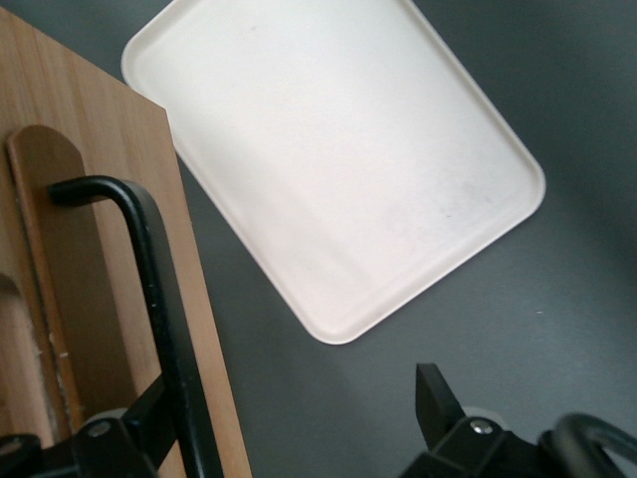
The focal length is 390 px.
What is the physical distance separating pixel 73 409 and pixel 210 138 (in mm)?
321

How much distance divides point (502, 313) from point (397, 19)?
12.05 inches

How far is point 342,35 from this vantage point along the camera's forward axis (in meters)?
0.38

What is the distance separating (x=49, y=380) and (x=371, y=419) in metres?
0.34

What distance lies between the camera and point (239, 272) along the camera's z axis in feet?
1.33

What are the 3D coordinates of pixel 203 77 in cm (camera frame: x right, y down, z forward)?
(-12.4, -16.8, 39.5)

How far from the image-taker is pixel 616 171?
358mm

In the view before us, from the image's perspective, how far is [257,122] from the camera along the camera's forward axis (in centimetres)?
39.2

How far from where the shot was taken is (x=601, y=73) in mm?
355

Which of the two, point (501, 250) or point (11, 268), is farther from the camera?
point (501, 250)

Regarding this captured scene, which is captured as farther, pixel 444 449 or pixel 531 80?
pixel 531 80

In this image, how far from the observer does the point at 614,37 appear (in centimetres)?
35.2

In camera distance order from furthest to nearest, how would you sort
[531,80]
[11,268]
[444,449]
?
[531,80], [11,268], [444,449]

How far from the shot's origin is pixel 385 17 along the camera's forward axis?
0.37 meters

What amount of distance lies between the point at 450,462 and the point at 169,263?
0.10 meters

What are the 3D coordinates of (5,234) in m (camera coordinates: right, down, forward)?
(-0.101, -0.002, 0.121)

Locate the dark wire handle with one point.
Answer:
(158, 298)

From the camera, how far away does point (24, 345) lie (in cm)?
11.9
